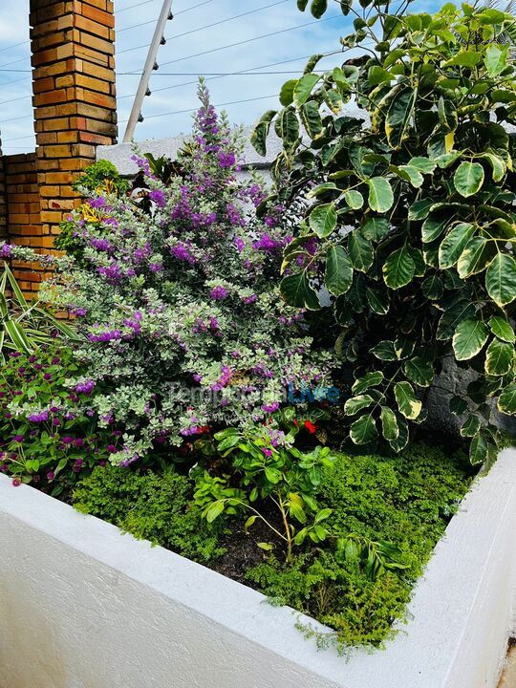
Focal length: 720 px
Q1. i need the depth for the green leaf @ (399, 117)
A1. ~263 centimetres

